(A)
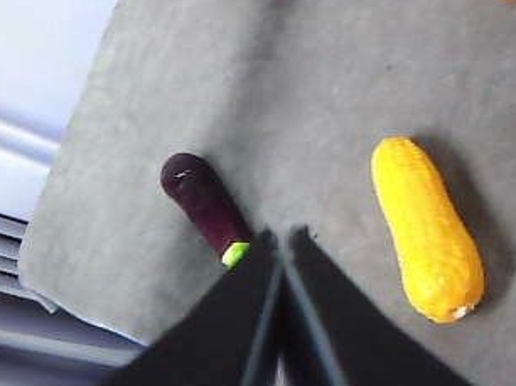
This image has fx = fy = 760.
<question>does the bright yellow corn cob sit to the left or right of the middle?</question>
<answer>Right</answer>
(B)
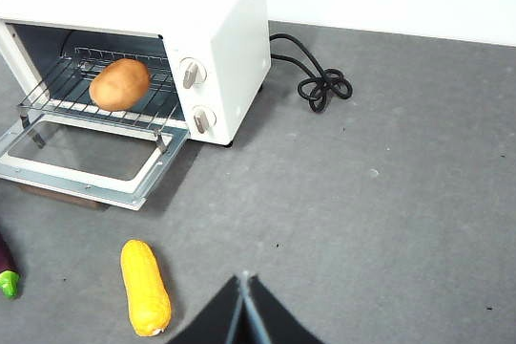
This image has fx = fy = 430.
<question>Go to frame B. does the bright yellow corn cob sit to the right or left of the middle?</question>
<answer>Left</answer>
